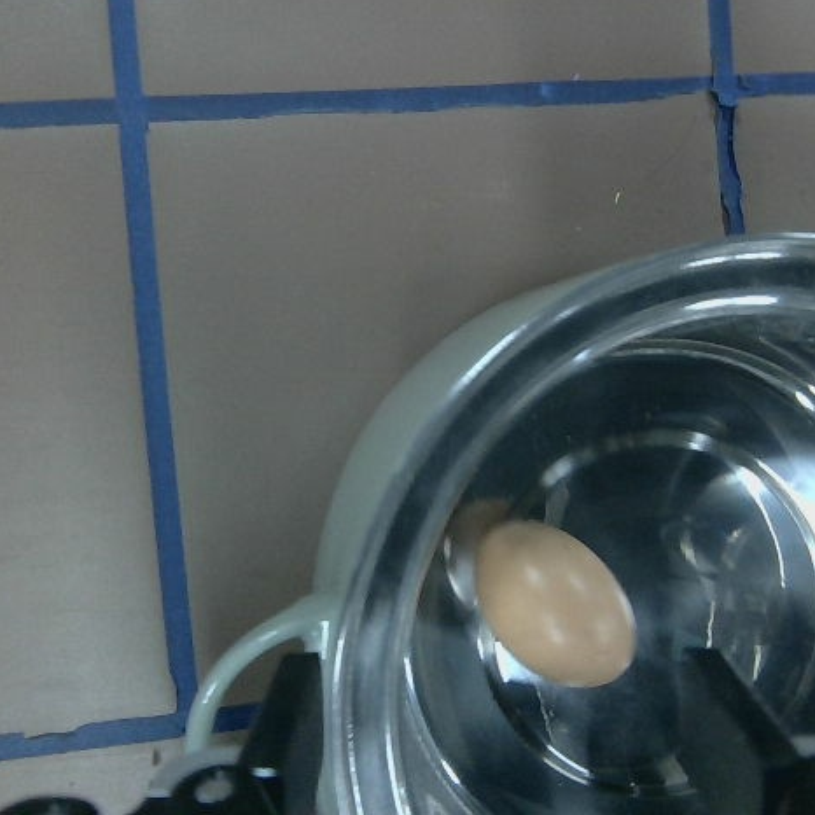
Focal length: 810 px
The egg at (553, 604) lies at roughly 25.8 cm from the camera.
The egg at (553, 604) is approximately 4.3 cm in width.
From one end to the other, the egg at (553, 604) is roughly 6.2 cm.
